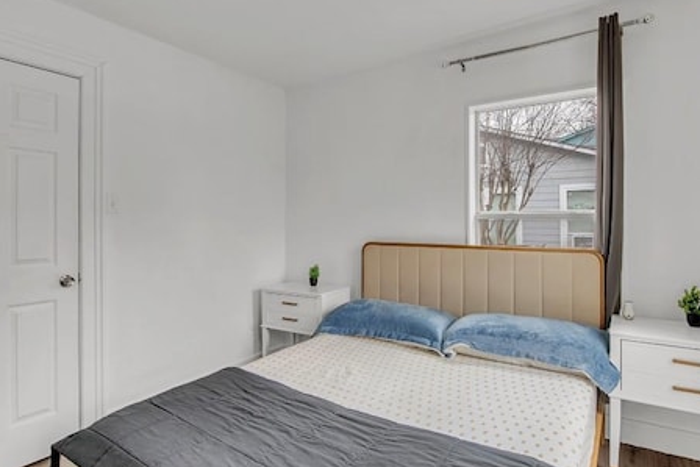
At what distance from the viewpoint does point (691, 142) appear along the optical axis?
2.36 m

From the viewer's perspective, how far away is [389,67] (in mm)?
3307

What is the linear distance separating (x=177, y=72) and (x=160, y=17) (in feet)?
1.51

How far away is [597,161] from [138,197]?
2.70 meters

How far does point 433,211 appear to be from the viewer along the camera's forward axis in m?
3.14

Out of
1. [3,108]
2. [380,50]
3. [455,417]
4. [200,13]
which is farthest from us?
[380,50]

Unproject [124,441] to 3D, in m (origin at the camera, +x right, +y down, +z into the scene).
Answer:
(-0.75, 0.69, 1.39)

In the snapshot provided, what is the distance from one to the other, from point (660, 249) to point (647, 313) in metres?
0.35

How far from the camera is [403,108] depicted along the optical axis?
10.7ft

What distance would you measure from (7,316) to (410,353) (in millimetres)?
2088

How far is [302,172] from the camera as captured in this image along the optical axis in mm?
3758

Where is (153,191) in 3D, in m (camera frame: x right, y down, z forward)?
(-1.28, -0.27, 2.76)

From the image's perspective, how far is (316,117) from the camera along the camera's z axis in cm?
368

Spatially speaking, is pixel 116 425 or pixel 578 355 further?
pixel 578 355

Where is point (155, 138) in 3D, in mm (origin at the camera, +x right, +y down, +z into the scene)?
(-1274, -620, 2763)

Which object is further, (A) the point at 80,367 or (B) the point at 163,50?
(B) the point at 163,50

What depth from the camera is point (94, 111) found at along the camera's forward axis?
7.94 feet

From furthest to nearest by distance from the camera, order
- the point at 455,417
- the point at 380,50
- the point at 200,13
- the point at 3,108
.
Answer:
1. the point at 380,50
2. the point at 200,13
3. the point at 3,108
4. the point at 455,417

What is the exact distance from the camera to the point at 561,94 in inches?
107

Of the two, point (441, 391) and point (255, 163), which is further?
point (255, 163)

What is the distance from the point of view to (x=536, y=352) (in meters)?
2.16

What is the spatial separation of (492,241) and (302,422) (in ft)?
6.45

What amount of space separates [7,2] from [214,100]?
1331 millimetres
